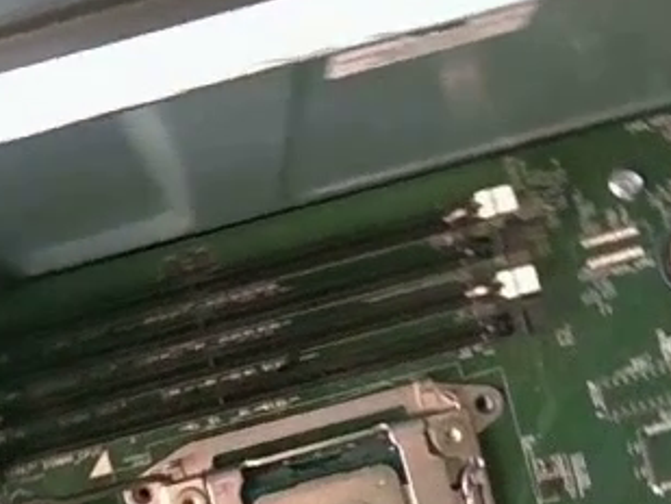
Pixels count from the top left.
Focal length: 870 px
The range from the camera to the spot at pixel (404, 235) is 23.2 cm.
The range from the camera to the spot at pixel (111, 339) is 22.4 cm.
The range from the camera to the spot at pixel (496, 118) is 20.2 cm.
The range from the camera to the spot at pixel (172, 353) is 22.5 cm.
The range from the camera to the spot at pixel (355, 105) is 15.3 cm.
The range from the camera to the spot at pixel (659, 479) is 23.5 cm.
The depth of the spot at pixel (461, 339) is 22.9 cm.
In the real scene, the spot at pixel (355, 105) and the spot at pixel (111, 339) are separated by 10.6 cm, point to point.
